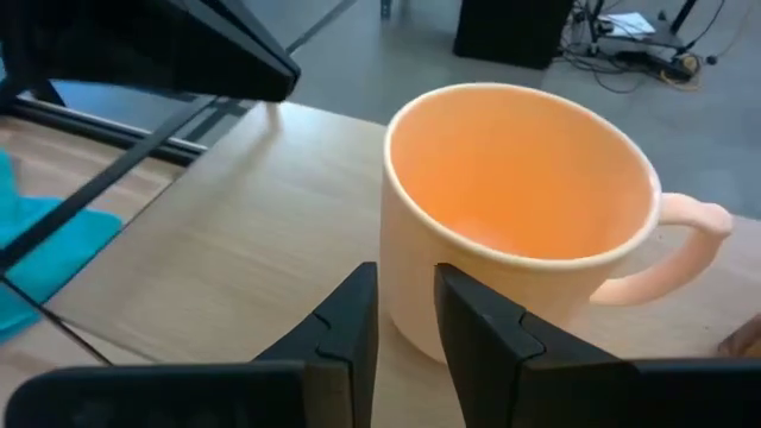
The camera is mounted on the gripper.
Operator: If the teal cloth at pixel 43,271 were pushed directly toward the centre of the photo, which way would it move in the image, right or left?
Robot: Right.
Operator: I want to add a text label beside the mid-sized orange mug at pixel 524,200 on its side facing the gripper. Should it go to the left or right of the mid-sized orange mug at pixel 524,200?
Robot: Left.
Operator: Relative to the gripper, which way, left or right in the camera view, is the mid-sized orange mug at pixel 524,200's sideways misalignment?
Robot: Right.
